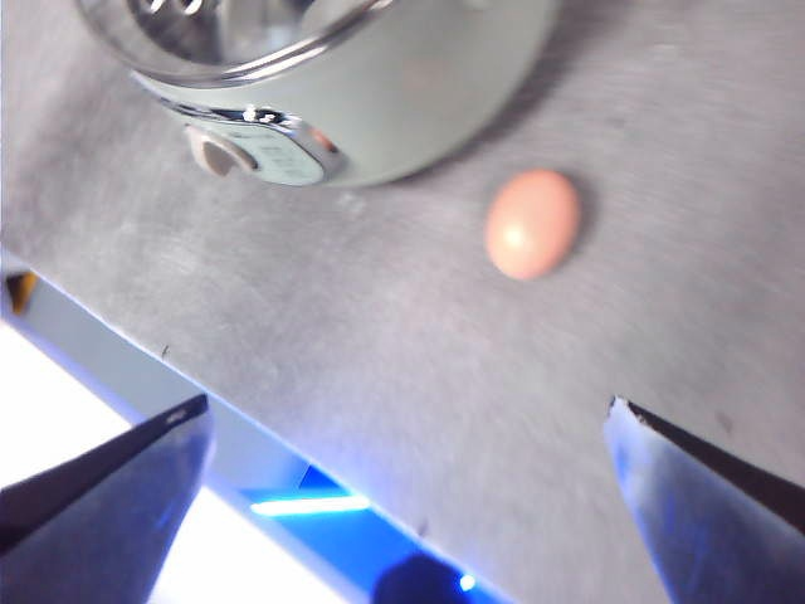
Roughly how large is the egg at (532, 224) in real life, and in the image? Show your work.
Actual size: about 5.9 cm
Endpoints: (517, 278), (548, 169)
Size in the image = sqrt((548 - 517)^2 + (278 - 169)^2) = 113 px
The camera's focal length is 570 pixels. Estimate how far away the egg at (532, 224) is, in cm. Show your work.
Distance = focal length * actual size / size in the image = 570 * 5.9 / 113 = 29.8 cm
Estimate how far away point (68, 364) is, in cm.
43.7
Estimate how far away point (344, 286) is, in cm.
36.1
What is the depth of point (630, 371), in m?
0.289
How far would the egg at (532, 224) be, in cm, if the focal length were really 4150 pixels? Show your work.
Distance = focal length * actual size / size in the image = 4150 * 5.9 / 113 = 216.7 cm
